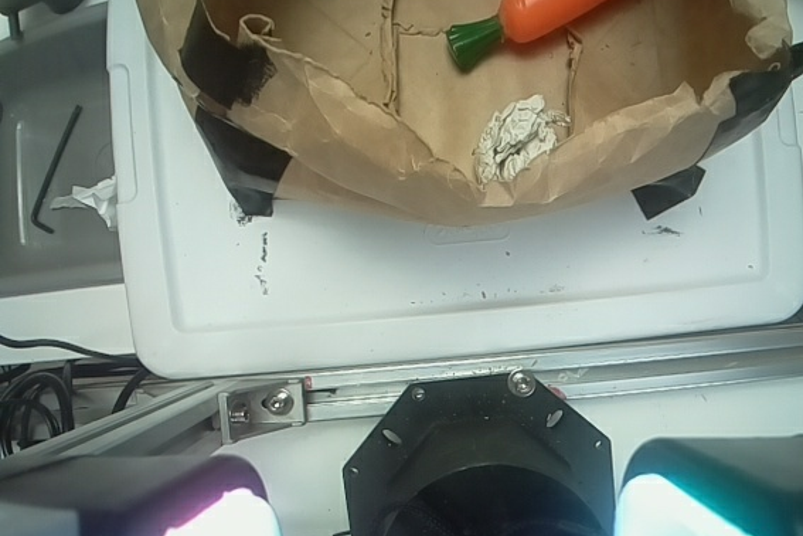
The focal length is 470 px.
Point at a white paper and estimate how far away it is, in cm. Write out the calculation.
Position in the image: (516, 136)
Endpoints: (475, 167), (549, 111)
Span in the image = sqrt((549 - 475)**2 + (167 - 111)**2) = 93 px
True span ~ 5.6 cm
Distance = focal length * true span / span in the image = 470 * 5.6 / 93 = 28.3 cm
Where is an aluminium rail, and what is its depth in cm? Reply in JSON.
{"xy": [679, 363], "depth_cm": 29.0}
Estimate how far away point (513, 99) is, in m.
0.275
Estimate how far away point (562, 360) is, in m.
0.292
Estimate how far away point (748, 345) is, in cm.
28.7
